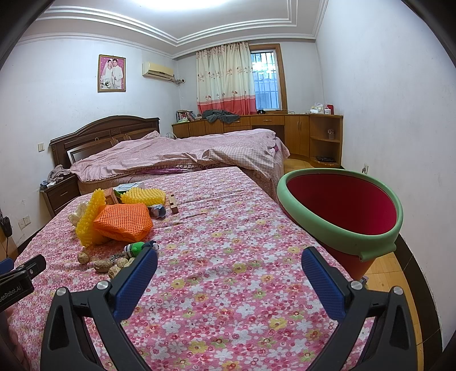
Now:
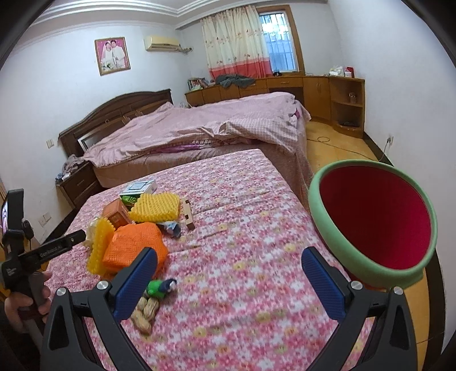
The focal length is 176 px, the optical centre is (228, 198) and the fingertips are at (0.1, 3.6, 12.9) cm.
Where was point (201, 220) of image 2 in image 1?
[184, 207]
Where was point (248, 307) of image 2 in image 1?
[225, 261]
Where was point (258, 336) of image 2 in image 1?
[235, 284]
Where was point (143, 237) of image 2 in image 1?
[133, 210]
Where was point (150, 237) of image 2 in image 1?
[139, 210]
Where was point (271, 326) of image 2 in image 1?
[247, 275]
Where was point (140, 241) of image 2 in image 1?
[131, 212]
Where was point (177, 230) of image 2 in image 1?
[162, 211]
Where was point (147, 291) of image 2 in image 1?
[130, 249]
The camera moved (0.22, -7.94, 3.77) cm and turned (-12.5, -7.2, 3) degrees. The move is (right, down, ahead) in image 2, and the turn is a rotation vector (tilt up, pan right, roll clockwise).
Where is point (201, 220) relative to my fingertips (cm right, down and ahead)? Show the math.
Match in image 1: (184, 207)
Lens distortion: small
With the camera's turn undone = (184, 207) rotated by (12.5, 7.2, -3) degrees = (206, 170)
Parallax in y = 170 − 220 = -50 px
Pixels from centre = 170 − 198 = -28 px
Depth = (focal length × move down − pixels from centre × move ahead) ÷ parallax = (176 × (-7.94) − (-28) × 3.77) ÷ (-50) = (-1397.44 − (-105.56)) ÷ (-50) = -1291.88 ÷ (-50) = 25.8 cm
Right of the camera = (x − centre x) × depth ÷ focal length = (201 − 228) × 25.8 ÷ 176 = -4.0 cm
Down from the camera = (y − centre y) × depth ÷ focal length = (220 − 198) × 25.8 ÷ 176 = 3.2 cm
From the fingertips = (right, down, depth) − fingertips = (-4.0, 3.2, 25.8) − (0.1, 3.6, 12.9) = (-4.1, -0.4, 12.9) cm
Between the fingers? no
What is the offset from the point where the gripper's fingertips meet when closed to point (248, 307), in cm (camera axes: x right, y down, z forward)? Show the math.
Match in image 1: (225, 261)
Lens distortion: too large to triangulate
Depth ≈ 14.5 cm
Right of the camera ≈ 2.0 cm
Down from the camera ≈ 10.5 cm
From the fingertips = (right, down, depth) − fingertips = (2.0, 10.5, 14.5) − (0.1, 3.6, 12.9) = (1.9, 6.9, 1.6) cm
Between the fingers? no
